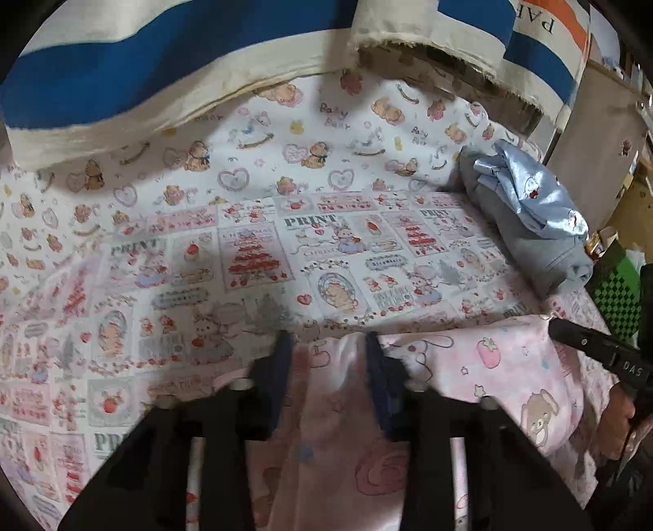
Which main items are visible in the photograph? Printed sheet, pink printed fabric, striped cloth, grey fabric, shiny blue fabric, black gripper jaws, a hand
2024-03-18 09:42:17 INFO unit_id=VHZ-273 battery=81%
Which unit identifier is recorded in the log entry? VHZ-273
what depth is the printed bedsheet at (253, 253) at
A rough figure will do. 0.20 m
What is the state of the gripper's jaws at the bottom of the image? The jaws are open.
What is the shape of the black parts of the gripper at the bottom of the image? They are long, angular arms with narrow, upright tips.
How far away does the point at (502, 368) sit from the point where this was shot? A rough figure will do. 0.11 m
